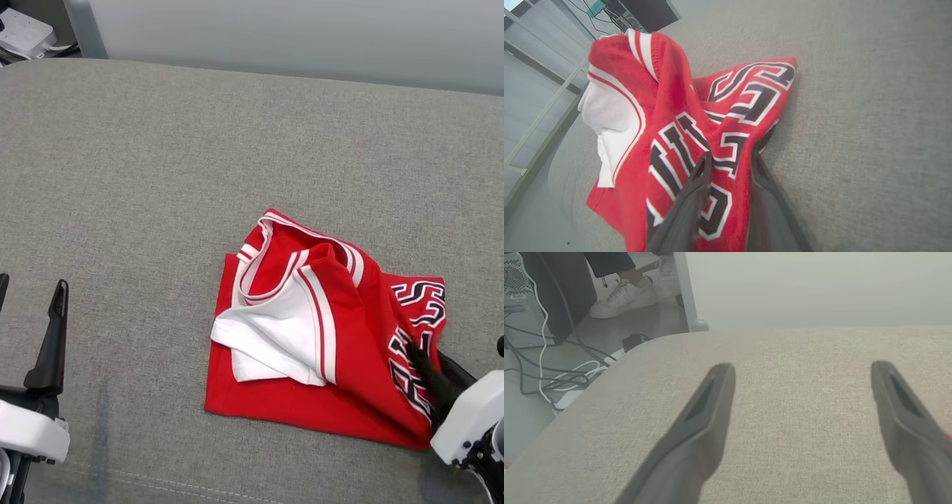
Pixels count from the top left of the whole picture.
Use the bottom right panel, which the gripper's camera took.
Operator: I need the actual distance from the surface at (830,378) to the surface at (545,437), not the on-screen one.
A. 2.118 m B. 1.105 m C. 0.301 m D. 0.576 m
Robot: C. 0.301 m
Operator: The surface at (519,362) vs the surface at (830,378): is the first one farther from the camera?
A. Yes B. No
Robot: A. Yes
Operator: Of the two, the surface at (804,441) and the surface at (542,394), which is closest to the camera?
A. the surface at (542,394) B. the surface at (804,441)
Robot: B. the surface at (804,441)
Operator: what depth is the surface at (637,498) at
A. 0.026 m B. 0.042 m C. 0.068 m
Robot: C. 0.068 m
